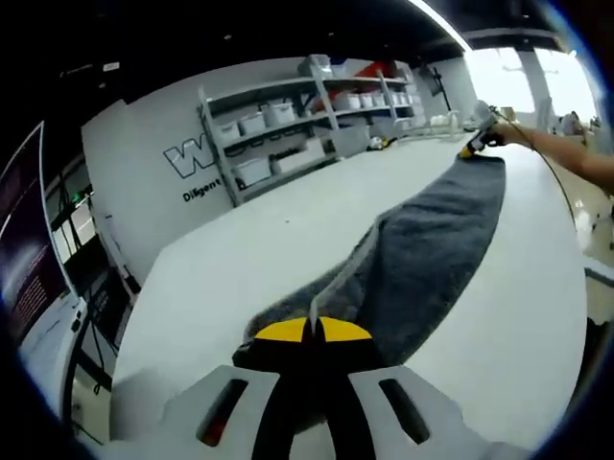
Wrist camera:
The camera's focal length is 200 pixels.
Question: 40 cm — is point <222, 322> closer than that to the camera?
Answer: yes

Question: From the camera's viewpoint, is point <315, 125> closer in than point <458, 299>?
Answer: no

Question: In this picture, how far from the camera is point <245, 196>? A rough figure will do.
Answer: 251 cm

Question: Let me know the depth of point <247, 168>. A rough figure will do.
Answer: 220 cm

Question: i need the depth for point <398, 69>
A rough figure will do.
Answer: 343 cm

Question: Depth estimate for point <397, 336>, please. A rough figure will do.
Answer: 14 cm

